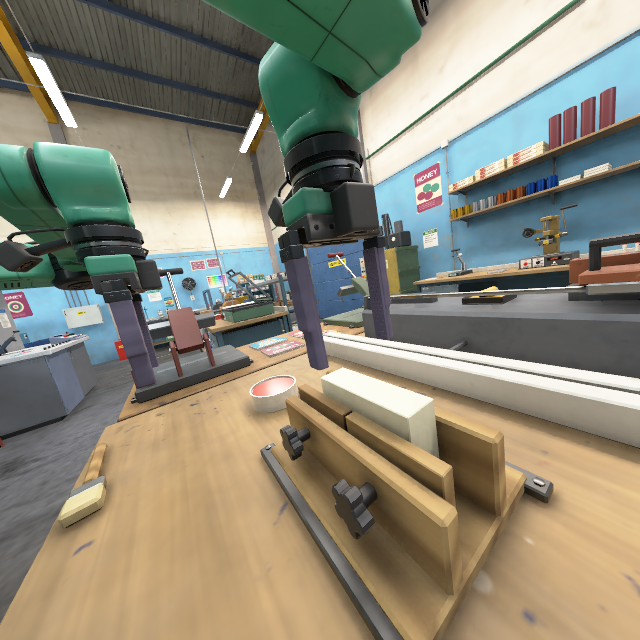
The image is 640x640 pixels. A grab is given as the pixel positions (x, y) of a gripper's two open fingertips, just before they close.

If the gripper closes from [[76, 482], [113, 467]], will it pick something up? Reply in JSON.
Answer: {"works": true}

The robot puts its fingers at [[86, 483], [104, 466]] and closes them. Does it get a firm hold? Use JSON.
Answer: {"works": false, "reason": "too_narrow"}

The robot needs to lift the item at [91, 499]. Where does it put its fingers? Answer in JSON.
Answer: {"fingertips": [[79, 483], [110, 469]]}

